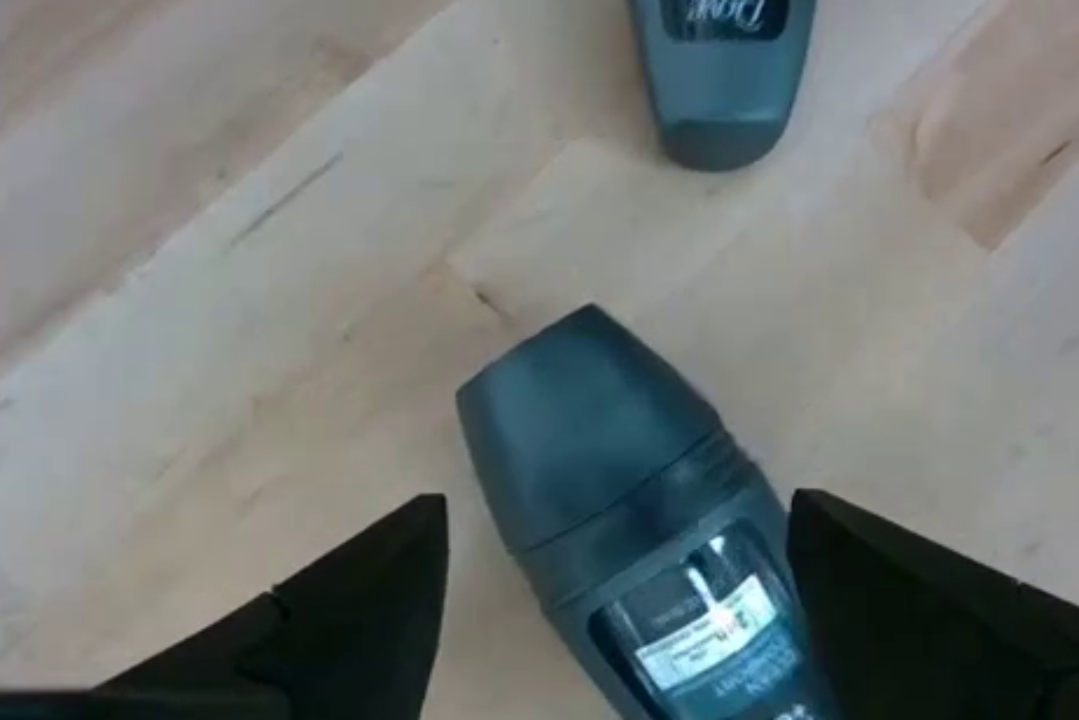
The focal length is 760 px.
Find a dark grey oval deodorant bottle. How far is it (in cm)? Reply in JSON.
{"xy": [725, 36], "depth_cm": 15.6}
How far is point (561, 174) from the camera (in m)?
0.175
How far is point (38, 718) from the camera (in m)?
0.034
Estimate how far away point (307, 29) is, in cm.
17.8
